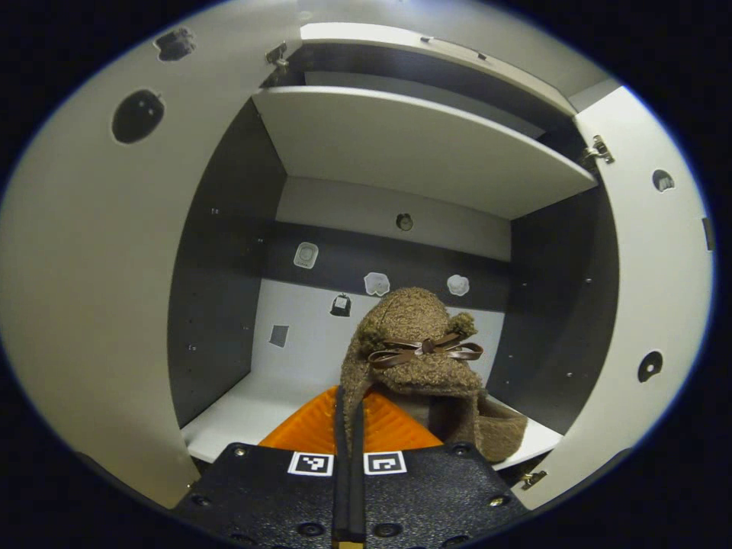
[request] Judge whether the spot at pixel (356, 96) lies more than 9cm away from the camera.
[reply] Yes.
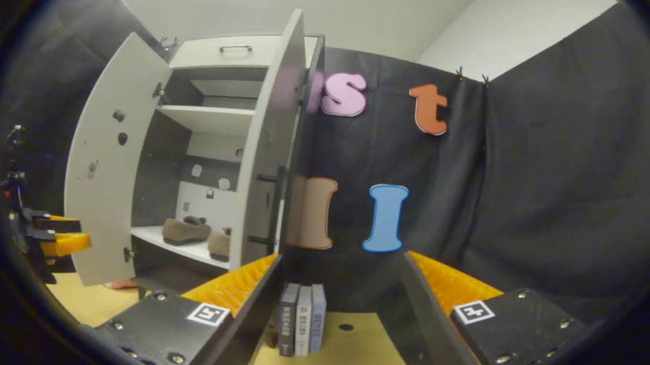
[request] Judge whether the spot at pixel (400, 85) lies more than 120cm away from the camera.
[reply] No.
